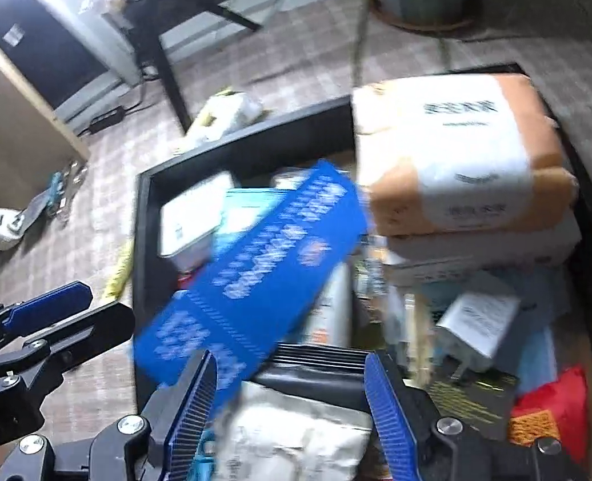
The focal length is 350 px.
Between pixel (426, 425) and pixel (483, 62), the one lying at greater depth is pixel (483, 62).
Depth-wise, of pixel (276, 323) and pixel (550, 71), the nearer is pixel (276, 323).
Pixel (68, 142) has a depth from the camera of 35 cm.
